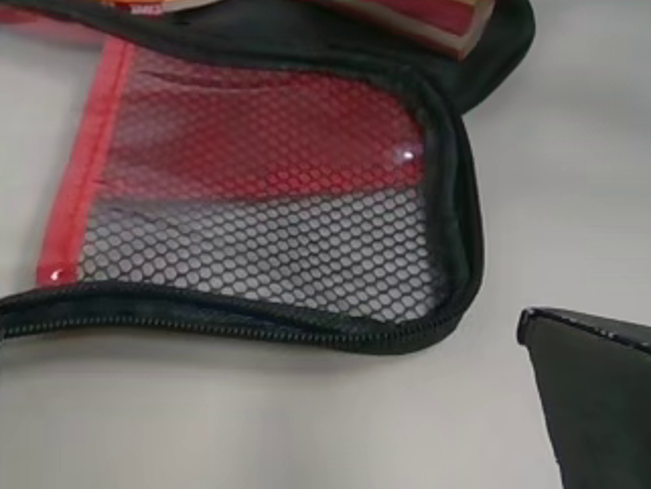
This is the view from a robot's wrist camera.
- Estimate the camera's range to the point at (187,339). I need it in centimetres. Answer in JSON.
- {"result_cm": 20.2}
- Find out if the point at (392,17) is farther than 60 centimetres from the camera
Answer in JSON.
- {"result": false}
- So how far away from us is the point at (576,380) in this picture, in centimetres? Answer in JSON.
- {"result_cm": 9.7}
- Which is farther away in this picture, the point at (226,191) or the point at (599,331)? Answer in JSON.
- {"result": "point at (226,191)"}
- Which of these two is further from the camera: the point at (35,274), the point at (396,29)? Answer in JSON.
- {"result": "point at (396,29)"}
